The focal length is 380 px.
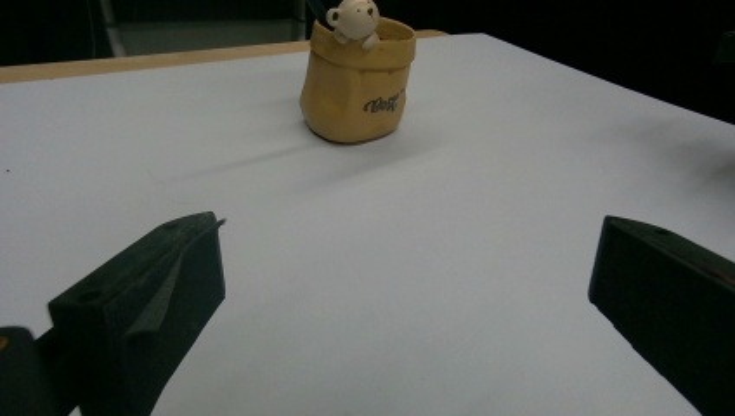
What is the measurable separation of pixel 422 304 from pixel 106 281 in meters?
0.15

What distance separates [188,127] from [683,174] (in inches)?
16.72

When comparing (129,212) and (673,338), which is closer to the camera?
(673,338)

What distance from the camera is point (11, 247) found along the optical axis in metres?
0.18

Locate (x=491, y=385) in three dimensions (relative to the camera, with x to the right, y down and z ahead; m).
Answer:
(0.051, 0.074, 0.156)

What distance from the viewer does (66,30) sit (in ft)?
4.42

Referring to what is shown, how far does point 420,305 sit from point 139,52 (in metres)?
1.65

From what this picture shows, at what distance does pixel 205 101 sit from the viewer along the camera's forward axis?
31.7cm

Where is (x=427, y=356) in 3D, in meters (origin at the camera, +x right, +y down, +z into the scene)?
(0.025, 0.064, 0.163)

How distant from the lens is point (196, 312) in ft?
0.24

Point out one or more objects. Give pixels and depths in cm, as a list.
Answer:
- holder (357,78): 25.8 cm

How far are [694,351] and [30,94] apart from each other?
40.7 cm

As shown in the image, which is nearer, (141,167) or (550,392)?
(550,392)

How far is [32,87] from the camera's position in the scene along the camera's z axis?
29.6 centimetres

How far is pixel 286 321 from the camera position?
0.17m

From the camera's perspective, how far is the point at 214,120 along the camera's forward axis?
0.29 m

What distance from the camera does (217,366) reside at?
147 millimetres

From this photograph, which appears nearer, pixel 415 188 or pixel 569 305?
pixel 569 305
